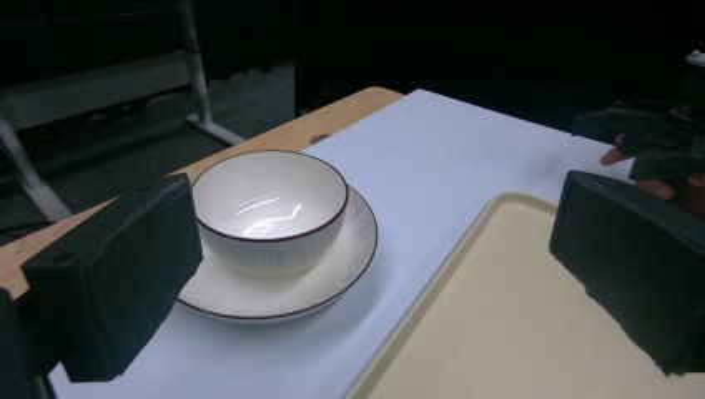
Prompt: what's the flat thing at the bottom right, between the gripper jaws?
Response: a beige tray

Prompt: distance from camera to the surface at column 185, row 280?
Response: 81 mm.

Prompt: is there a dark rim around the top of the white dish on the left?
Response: yes, it has a thin dark brown rim.

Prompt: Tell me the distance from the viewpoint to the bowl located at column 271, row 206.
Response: 332 mm.

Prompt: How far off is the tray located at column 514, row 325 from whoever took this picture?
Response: 267 mm.

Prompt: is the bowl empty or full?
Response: empty

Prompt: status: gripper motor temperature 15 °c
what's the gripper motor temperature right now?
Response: the gripper motor is at 15 °c.

